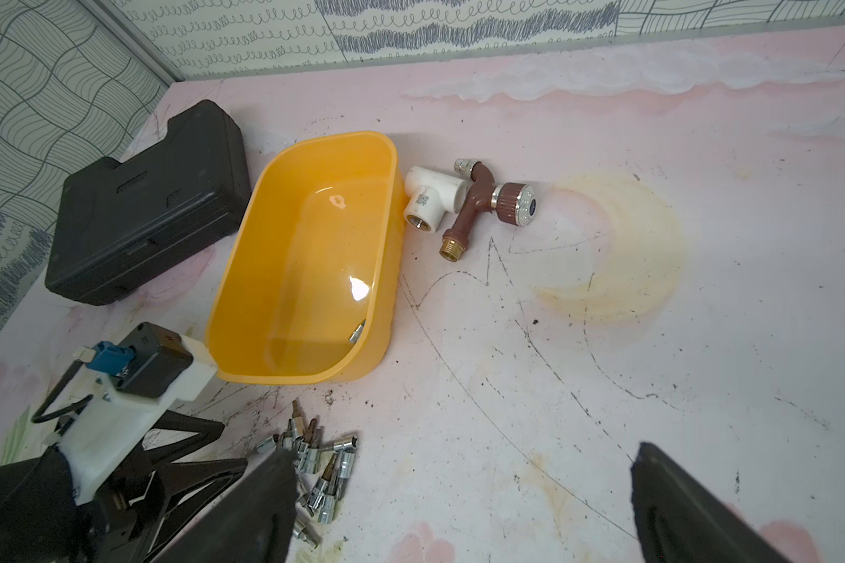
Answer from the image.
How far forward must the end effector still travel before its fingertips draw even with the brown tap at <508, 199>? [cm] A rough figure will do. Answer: Estimated 26 cm.
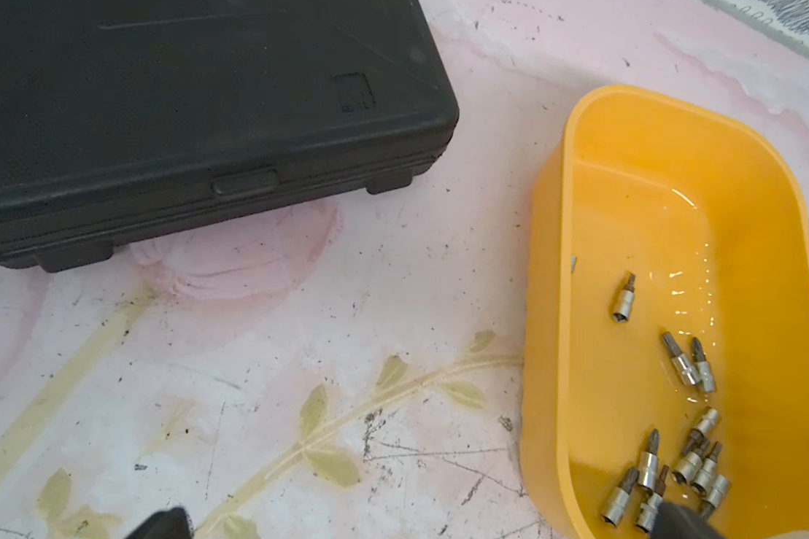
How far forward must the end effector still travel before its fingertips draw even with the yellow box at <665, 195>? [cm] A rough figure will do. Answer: Estimated 27 cm.
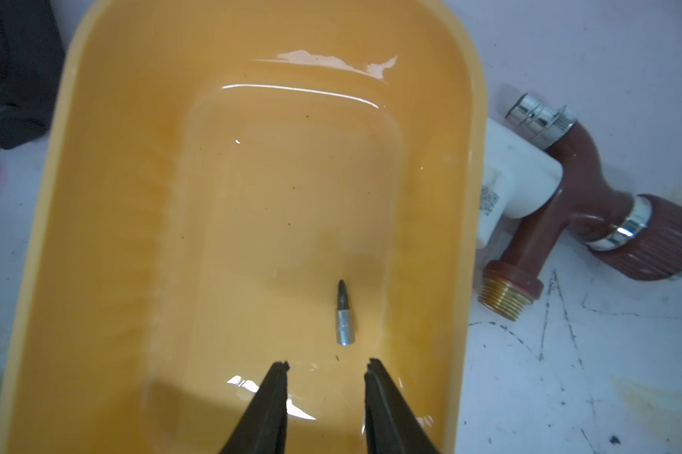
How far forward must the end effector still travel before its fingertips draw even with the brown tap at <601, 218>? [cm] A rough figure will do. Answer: Estimated 6 cm.
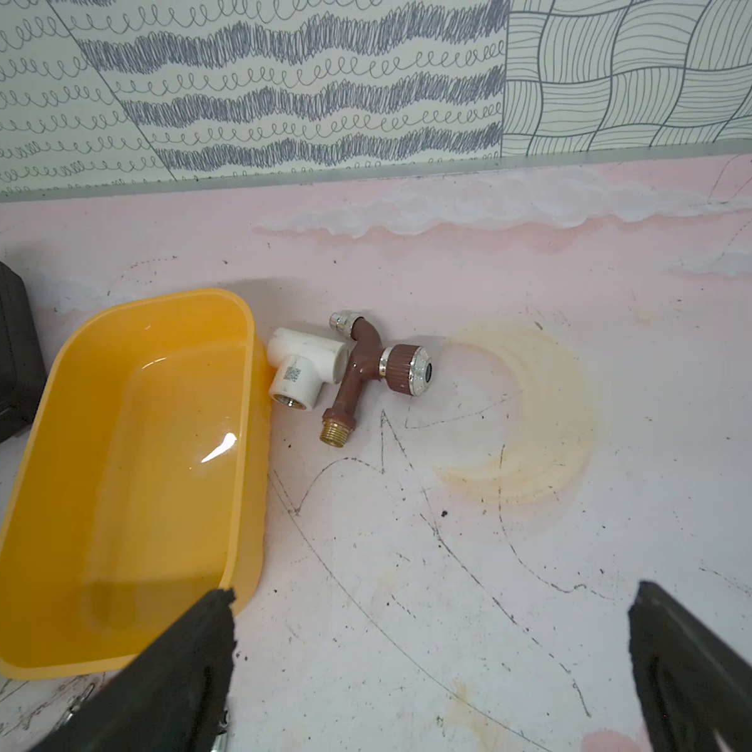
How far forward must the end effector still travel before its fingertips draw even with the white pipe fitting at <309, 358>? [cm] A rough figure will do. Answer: Estimated 25 cm.
